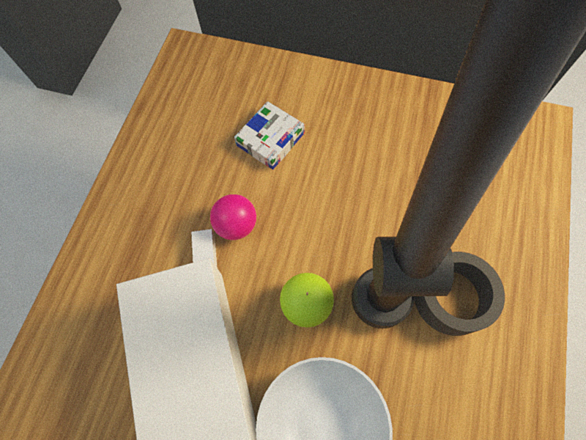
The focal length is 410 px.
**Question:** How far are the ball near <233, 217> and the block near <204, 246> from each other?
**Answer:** 3 in.

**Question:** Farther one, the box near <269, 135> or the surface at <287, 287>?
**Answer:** The box near <269, 135>.

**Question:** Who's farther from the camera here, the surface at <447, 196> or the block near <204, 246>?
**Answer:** The block near <204, 246>.

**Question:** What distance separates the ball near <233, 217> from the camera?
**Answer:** 22 in.

